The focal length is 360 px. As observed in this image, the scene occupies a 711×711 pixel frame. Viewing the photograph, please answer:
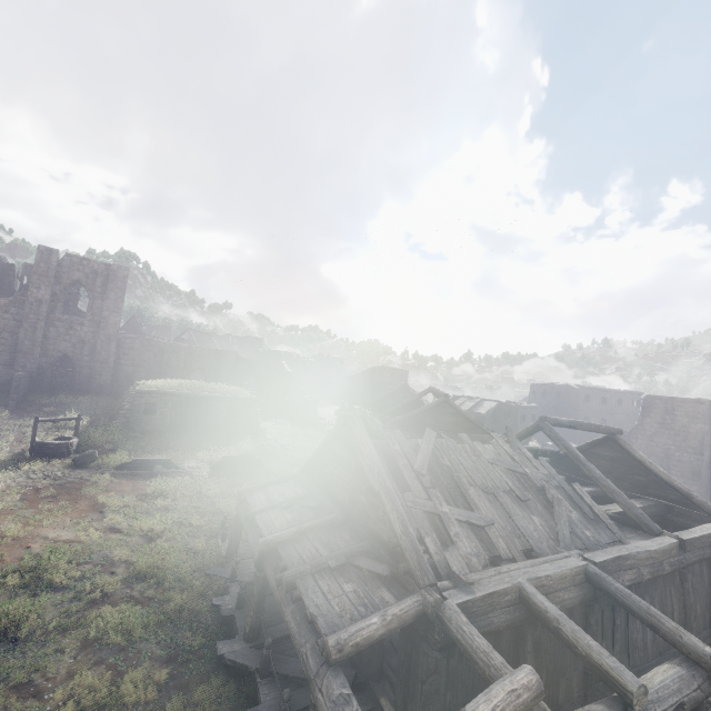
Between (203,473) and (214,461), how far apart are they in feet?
4.39

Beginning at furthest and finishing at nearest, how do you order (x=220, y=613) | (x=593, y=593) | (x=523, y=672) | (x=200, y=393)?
(x=200, y=393) → (x=220, y=613) → (x=593, y=593) → (x=523, y=672)

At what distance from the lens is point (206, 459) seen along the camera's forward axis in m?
22.0

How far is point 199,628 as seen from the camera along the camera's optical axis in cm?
1040

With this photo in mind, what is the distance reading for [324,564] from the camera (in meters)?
8.72

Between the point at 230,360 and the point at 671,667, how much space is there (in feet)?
112

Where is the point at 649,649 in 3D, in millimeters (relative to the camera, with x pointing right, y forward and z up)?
(8156, 9867, -8156)

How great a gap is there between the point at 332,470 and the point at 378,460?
2.90 meters

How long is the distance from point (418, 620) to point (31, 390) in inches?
1269

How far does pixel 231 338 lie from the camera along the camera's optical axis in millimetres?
78250

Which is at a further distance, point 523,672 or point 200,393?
point 200,393

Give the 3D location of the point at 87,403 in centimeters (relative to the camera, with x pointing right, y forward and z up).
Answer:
(-1970, 2611, -355)

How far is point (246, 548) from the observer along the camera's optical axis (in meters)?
15.0

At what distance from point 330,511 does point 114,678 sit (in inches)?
246

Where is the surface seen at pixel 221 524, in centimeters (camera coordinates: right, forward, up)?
(-602, 1598, -762)

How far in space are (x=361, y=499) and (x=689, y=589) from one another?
10444mm

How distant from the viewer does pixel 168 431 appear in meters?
24.6

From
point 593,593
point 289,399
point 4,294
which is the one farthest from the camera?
point 289,399

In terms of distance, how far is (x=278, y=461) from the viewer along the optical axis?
2400 cm

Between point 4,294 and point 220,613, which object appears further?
point 4,294

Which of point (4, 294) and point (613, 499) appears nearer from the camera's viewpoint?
point (613, 499)

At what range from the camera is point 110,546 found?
524 inches

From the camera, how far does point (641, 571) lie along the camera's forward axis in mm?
9922
